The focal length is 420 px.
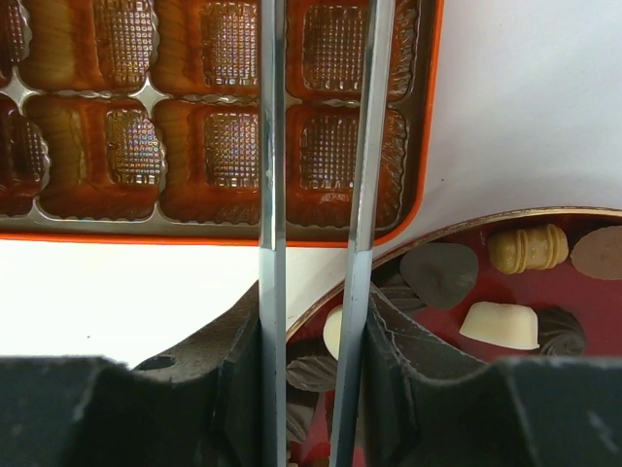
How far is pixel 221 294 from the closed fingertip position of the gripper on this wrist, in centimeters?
7.9

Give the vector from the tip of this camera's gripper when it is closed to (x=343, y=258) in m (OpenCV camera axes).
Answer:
(0.015, -0.005, 0.056)

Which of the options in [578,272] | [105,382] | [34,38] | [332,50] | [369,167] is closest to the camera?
[105,382]

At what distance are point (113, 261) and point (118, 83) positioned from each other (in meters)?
0.085

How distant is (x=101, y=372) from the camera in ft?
0.112

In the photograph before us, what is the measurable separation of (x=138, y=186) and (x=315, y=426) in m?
0.147

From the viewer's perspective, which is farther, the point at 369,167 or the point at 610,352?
the point at 610,352

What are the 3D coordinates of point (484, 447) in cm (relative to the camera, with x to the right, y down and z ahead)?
(1.5, 1.8, 3.5)

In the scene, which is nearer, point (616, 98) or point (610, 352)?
point (616, 98)

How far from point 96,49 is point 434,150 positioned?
146 millimetres

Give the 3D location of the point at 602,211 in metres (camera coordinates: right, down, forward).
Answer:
(0.120, -0.009, 0.170)

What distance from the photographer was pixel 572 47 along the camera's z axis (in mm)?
177

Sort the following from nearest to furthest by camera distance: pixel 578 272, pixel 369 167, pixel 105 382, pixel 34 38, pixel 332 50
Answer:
pixel 105 382, pixel 369 167, pixel 34 38, pixel 332 50, pixel 578 272

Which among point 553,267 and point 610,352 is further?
point 610,352

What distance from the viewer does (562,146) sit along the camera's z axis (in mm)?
189

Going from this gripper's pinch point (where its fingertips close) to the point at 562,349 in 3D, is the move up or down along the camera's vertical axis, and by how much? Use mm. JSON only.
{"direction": "down", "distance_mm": 38}

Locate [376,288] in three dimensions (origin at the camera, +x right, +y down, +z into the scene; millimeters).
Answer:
(30, 25, 191)

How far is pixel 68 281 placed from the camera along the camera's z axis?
0.692ft

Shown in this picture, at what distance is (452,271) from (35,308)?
20.7 cm

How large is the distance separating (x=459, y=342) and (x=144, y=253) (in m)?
0.163

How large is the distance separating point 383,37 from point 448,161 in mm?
113

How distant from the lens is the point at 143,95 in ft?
0.440

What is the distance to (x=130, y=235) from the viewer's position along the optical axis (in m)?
0.146

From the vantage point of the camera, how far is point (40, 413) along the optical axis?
3.2cm

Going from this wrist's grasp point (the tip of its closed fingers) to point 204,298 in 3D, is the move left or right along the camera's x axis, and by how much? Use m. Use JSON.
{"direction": "left", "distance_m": 0.055}

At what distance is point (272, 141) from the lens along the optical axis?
0.092m

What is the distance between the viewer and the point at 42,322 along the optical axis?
0.714 ft
